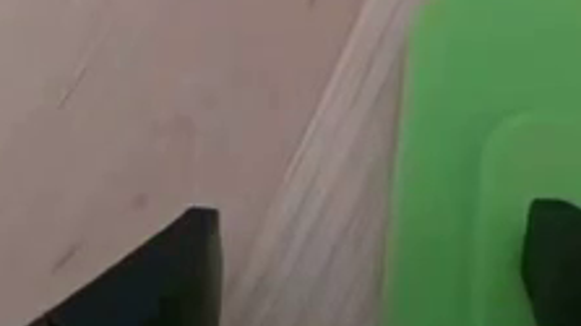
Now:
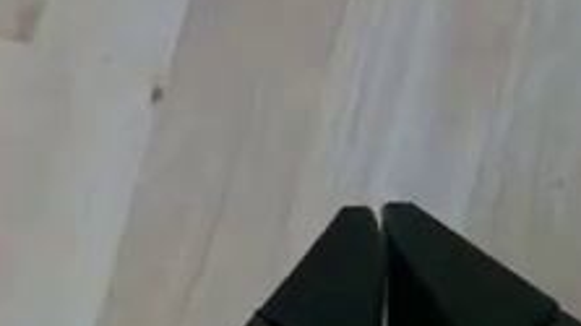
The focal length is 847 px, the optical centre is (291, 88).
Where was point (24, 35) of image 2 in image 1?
out of view
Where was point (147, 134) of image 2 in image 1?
out of view
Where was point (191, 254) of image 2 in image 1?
out of view
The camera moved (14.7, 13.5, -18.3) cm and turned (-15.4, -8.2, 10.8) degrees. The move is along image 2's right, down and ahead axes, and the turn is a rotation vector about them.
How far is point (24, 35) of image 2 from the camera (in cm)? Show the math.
In image 1: out of view, so can't triangulate
Depth ≈ 26.8 cm
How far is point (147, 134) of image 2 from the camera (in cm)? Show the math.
In image 1: out of view, so can't triangulate
Depth ≈ 25.3 cm
